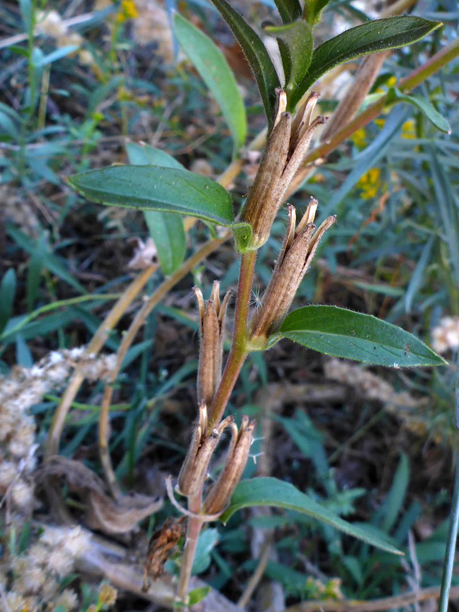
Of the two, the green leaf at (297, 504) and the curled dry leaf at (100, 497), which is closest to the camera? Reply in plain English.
The nearer to the camera, of the green leaf at (297, 504) and the curled dry leaf at (100, 497), is the green leaf.
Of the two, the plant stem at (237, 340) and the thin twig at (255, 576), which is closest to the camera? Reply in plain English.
The nearer to the camera, of the plant stem at (237, 340) and the thin twig at (255, 576), is the plant stem.
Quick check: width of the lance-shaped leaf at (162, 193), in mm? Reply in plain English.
The breadth of the lance-shaped leaf at (162, 193) is about 8 mm.
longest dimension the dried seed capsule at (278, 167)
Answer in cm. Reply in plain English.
The longest visible dimension of the dried seed capsule at (278, 167) is 3 cm.
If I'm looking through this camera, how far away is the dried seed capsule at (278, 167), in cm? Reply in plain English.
The dried seed capsule at (278, 167) lies at roughly 11 cm from the camera.
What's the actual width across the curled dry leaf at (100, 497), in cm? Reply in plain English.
To fit around the curled dry leaf at (100, 497), the fingers should spread 1 cm.
